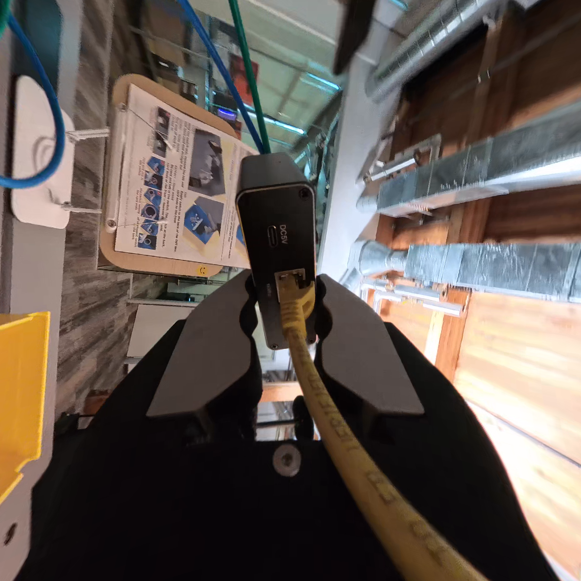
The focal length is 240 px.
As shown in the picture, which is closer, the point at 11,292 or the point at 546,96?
the point at 11,292

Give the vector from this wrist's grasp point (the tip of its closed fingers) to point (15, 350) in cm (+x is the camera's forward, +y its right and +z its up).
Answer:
(17.7, -36.2, -8.6)

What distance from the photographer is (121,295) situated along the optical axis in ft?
10.852

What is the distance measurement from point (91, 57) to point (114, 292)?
7.391 ft

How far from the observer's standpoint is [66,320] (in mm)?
1985

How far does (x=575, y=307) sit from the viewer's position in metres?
1.702

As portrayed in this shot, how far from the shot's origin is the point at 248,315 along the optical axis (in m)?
0.101

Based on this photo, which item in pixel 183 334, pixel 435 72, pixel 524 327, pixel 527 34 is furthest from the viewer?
pixel 435 72

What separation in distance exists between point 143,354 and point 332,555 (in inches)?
182.34

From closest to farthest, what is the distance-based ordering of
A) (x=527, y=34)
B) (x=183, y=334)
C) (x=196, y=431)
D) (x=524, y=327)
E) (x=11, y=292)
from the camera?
(x=196, y=431) → (x=183, y=334) → (x=11, y=292) → (x=524, y=327) → (x=527, y=34)

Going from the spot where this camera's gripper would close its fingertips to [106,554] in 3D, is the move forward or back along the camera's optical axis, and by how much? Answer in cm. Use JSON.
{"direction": "back", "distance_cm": 10.6}

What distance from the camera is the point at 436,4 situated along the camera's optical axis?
8.344ft

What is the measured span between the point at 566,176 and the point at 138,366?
2.144 metres

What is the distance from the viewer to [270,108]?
4.761m

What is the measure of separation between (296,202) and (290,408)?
14.011 feet

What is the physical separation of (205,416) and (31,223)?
0.589 meters

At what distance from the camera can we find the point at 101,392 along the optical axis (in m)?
2.568

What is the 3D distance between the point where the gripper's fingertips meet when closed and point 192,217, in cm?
44.4

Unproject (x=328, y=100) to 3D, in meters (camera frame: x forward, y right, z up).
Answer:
(4.286, 0.668, 3.344)

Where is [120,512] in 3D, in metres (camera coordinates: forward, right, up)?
(0.043, -0.030, -0.039)

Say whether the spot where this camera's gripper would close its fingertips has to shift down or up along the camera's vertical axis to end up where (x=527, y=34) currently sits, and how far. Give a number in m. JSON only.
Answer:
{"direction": "up", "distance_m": 2.228}

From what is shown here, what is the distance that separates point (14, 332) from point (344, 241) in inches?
123.40

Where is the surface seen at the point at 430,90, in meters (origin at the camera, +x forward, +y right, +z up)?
(3.079, 1.764, 2.524)

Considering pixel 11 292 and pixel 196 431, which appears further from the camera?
pixel 11 292

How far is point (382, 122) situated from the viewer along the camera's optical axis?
10.292 feet

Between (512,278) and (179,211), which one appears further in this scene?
(512,278)

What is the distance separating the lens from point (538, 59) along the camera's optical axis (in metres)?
2.052
